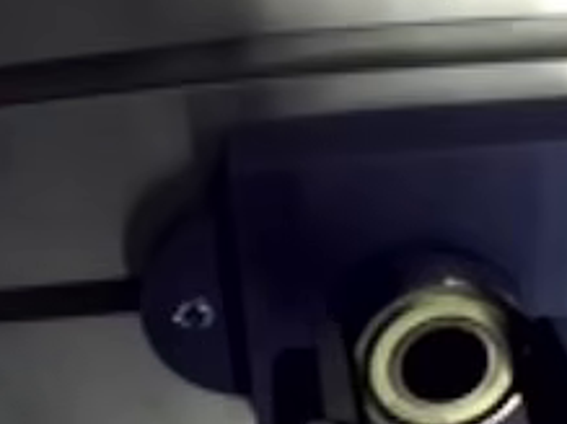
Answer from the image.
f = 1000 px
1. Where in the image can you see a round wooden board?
I don't see any round wooden board in this image.
2. Could you estimate how far the point at <53, 125> is from the camera? Reply in plain English.
It's roughly 197 millimeters from the lens.
3. Depth to the dark blue housing located at <420, 192>, please. Reply in plain English.
About 180 millimeters from the camera.
